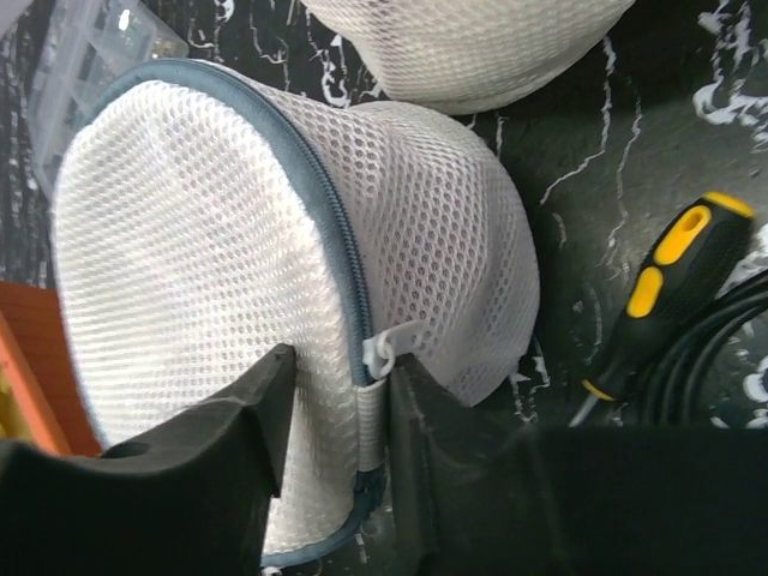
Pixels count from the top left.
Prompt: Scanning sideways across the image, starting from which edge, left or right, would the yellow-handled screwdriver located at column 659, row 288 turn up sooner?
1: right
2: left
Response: 1

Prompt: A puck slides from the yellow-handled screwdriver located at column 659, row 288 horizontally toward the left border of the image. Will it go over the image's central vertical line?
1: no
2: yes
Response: 2

